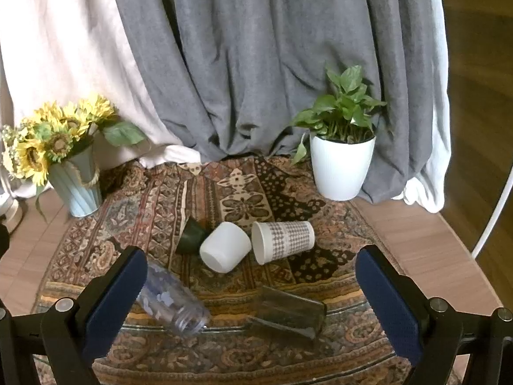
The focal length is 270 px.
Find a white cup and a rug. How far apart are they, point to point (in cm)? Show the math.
White cup: pixel (224, 251), depth ≈ 40.3 cm
Rug: pixel (335, 279), depth ≈ 39.8 cm
Offset in the image plane ≈ 18.4 cm
Depth offset = 40.3 − 39.8 = 0.5 cm
Distance = √(offset in the image plane² + depth offset²) = √(18.4² + 0.5²) = 18.4 cm
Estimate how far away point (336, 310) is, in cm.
34.5
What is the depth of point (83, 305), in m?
0.066
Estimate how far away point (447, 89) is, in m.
0.424
